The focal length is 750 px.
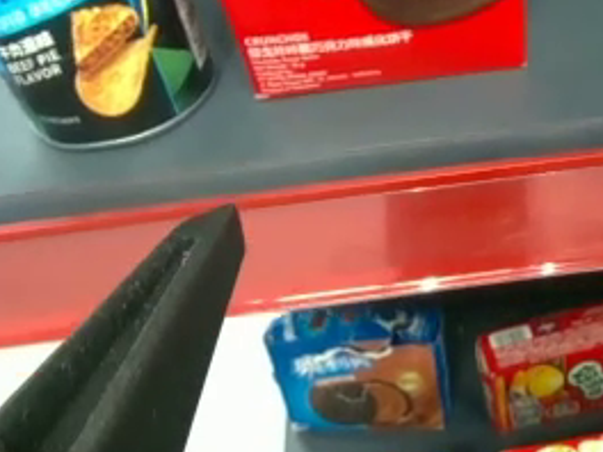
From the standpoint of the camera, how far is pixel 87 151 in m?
0.276

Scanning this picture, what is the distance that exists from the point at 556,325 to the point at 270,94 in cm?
35.5

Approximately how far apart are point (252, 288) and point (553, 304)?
40.1 centimetres

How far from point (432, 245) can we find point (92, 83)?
119 millimetres

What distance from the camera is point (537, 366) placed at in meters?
0.528

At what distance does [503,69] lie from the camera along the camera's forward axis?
0.255m

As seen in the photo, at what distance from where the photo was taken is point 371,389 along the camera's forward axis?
587 millimetres

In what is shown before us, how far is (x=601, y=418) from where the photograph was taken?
56.1cm

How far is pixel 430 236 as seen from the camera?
238mm

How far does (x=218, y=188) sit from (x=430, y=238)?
7.0cm

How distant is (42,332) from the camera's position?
27.2 cm

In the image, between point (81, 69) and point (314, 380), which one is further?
point (314, 380)

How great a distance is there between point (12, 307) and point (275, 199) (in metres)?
0.095

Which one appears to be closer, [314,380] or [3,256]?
[3,256]

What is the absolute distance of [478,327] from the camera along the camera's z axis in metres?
0.615

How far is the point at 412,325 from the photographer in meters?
0.565

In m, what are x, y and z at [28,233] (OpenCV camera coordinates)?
(-0.083, 0.003, 0.260)

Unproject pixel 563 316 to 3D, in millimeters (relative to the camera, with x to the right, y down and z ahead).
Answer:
(198, 68, 545)

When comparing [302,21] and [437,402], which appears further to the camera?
[437,402]

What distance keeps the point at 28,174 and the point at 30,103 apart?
2.3 centimetres

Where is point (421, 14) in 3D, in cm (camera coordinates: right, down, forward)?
(3.9, -6.8, 24.5)
